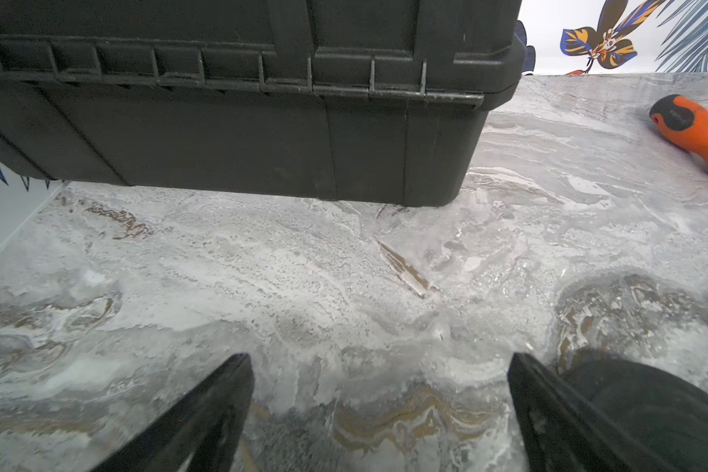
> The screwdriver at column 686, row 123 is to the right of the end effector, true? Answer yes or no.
Yes
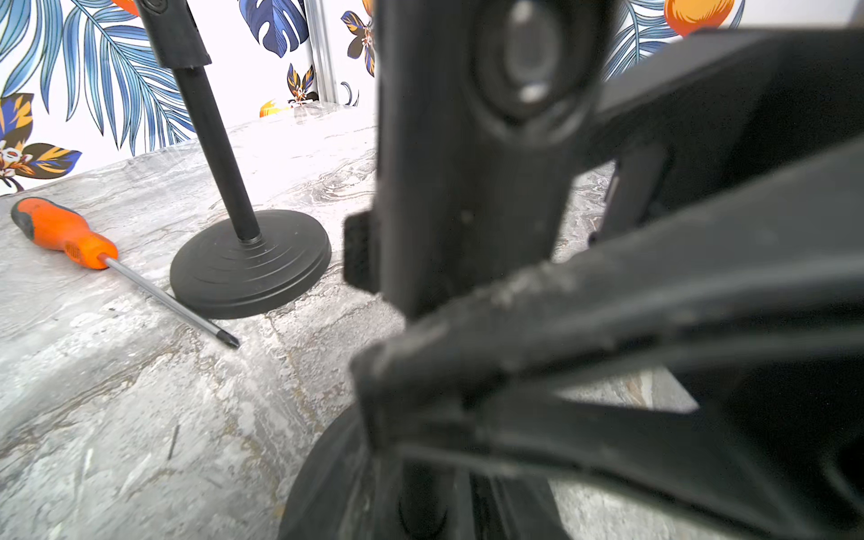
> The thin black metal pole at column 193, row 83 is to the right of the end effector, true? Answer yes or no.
No
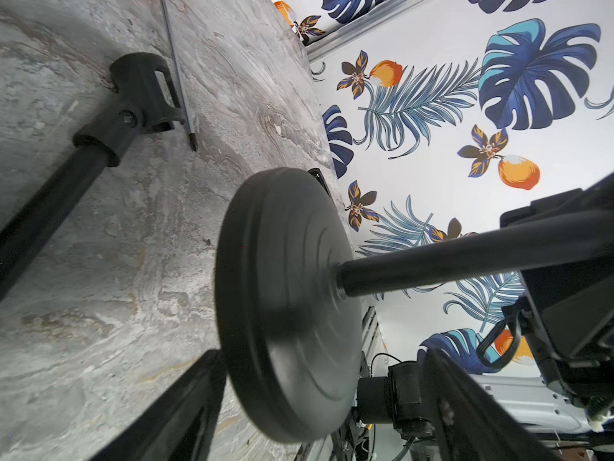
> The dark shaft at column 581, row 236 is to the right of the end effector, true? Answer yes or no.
Yes
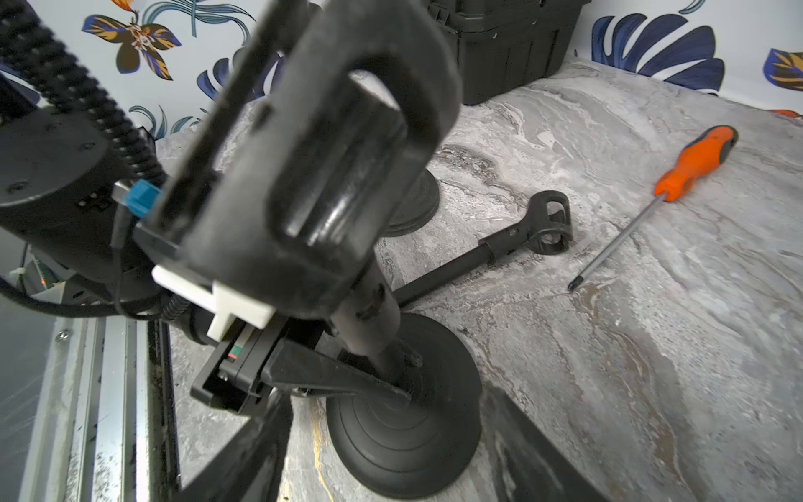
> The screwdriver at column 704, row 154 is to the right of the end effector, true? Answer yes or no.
Yes
